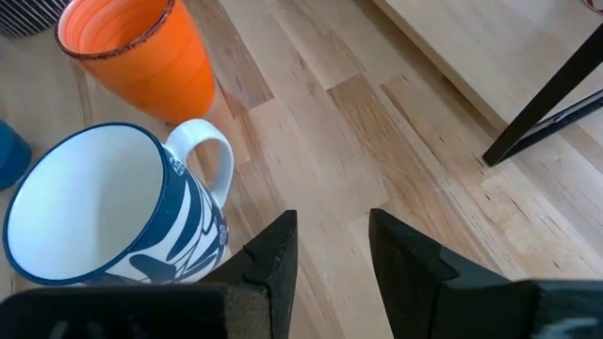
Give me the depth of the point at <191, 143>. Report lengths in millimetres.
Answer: Close to 166 mm.
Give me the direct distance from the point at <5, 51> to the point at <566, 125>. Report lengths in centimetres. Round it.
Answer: About 61 cm.
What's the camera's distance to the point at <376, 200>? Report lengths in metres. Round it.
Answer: Somewhere near 0.23 m.
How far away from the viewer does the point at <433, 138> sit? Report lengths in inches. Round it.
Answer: Maybe 10 in.
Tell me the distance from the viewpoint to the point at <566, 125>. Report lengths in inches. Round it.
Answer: 9 in from the camera.
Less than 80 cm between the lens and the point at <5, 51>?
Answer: yes
